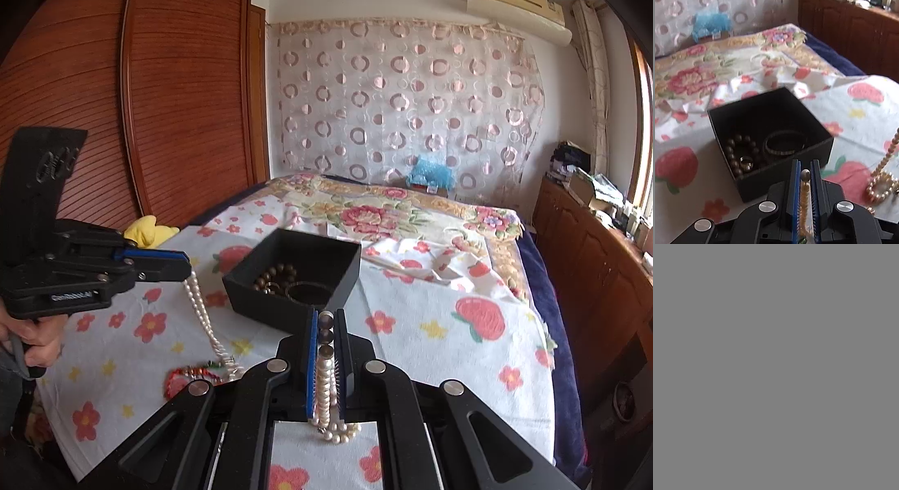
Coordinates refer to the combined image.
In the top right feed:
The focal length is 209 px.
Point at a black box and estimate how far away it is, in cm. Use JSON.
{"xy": [755, 185], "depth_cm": 21.5}
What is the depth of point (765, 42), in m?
1.273
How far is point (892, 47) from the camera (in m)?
1.343
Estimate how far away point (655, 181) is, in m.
0.229
